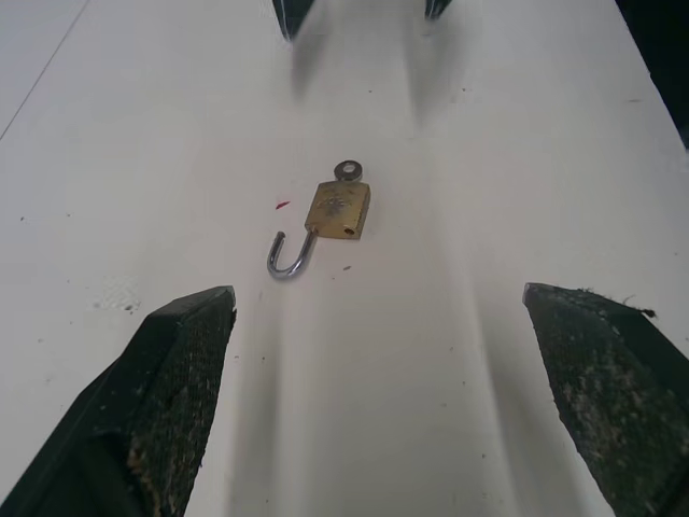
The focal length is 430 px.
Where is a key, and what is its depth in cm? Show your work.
Pixel: (347, 170)
Opposite edges: (334, 171), (362, 171)
Apparent size = 362 − 334 = 28 px
True size ≈ 1.3 cm
Distance from the camera = focal length × true size / apparent size = 430 × 1.3 / 28 = 20.0 cm
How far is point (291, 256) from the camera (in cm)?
17.7
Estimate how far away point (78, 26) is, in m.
0.336
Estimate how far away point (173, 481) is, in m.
0.067
